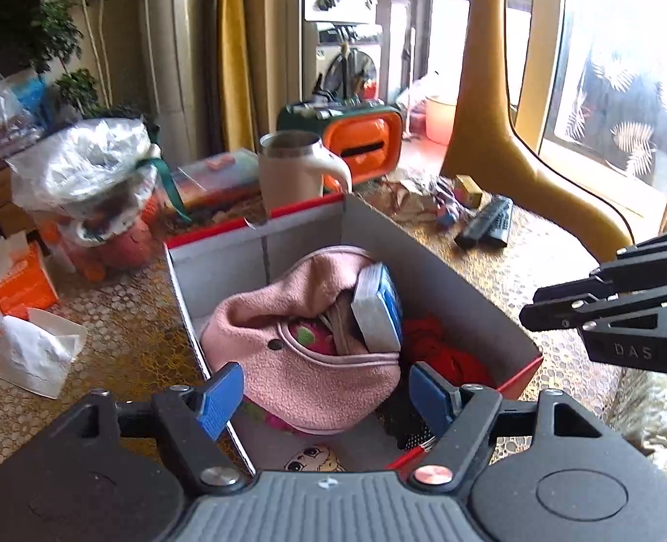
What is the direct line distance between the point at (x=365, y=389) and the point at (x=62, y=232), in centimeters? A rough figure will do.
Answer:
43
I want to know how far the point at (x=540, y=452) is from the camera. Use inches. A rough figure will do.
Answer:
2
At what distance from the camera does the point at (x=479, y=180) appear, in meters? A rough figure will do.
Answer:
0.99
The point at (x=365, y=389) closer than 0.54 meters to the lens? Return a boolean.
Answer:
true
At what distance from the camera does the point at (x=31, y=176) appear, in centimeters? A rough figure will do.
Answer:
29
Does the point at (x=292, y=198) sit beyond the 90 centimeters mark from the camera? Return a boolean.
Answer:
false
